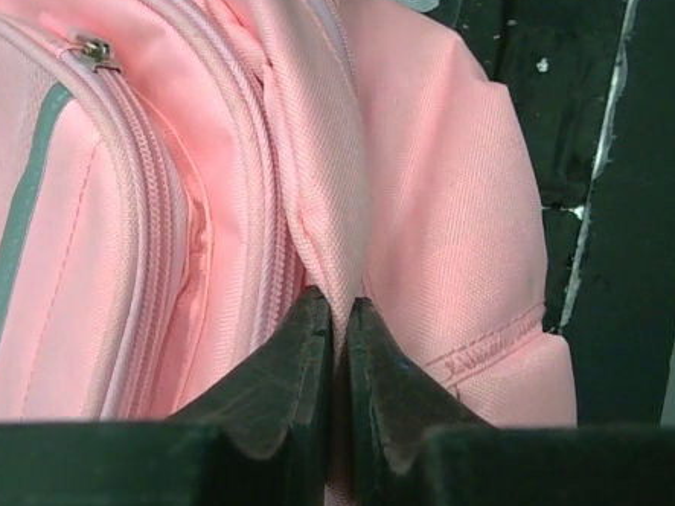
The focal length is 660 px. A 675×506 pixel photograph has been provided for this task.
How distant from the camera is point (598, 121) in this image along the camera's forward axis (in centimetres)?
35.2

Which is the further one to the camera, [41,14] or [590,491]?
[41,14]

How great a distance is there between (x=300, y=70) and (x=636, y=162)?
9.92 inches

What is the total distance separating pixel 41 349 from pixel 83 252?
3.1 centimetres

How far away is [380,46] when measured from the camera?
0.632 ft

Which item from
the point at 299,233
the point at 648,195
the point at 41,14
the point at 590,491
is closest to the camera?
the point at 590,491

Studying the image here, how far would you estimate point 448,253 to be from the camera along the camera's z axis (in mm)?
164

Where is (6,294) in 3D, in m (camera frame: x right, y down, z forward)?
(-0.093, 0.012, 0.185)

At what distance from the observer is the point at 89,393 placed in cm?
15.8

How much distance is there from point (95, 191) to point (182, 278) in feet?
0.099

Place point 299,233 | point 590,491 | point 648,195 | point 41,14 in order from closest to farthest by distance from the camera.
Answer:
point 590,491 < point 299,233 < point 41,14 < point 648,195

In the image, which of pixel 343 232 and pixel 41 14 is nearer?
pixel 343 232

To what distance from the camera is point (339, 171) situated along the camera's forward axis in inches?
5.89

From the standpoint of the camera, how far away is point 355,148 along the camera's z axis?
0.525 ft

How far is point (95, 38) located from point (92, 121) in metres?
0.034

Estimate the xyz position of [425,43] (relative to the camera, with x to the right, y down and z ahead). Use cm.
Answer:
(2.6, -6.3, 19.4)

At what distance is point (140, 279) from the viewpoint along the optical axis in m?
0.153

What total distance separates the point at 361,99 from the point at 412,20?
0.041 metres

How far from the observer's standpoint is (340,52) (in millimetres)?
177

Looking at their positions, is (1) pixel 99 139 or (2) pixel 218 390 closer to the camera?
(2) pixel 218 390

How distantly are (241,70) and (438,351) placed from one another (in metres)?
0.083

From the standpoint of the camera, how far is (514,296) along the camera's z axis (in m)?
0.166

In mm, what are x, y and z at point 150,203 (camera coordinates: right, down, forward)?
(-44, -12, 155)
